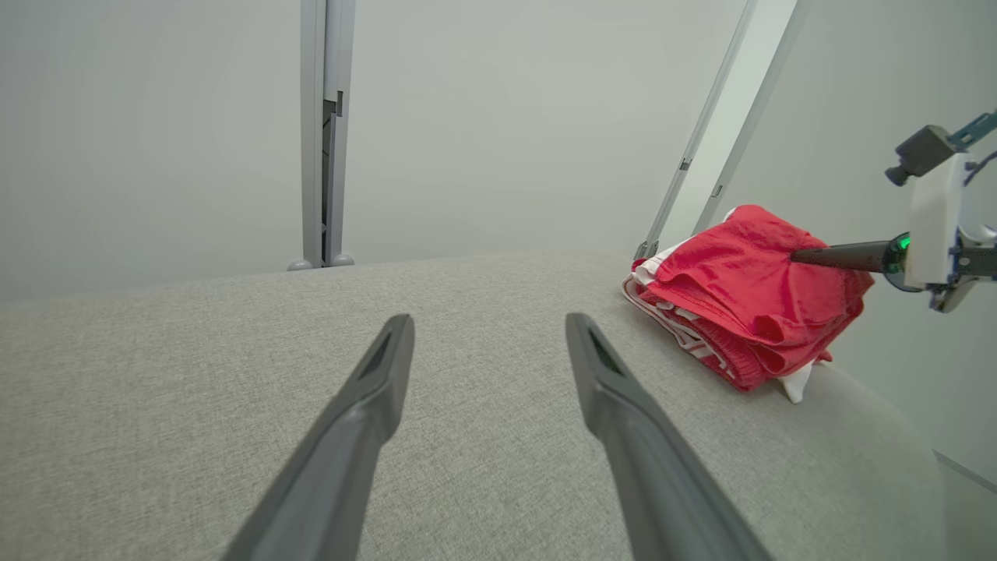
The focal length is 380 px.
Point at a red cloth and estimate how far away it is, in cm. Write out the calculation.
Location: (769, 301)
Endpoints: (699, 234), (824, 350)
Size in the image = √((824 - 699)² + (350 - 234)²) = 171 px
Physical size ≈ 14.3 cm
Depth = focal length · physical size / size in the image = 380 · 14.3 / 171 = 31.8 cm
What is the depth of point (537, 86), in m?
0.742
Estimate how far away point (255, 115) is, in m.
0.496
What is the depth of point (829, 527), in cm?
22.6
